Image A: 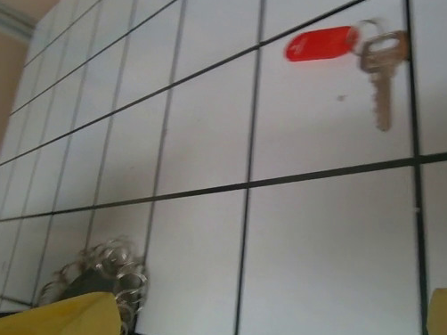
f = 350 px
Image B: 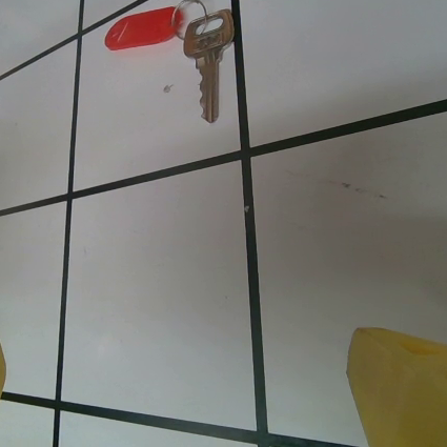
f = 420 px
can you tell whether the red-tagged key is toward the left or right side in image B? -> Left
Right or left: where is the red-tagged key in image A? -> Right
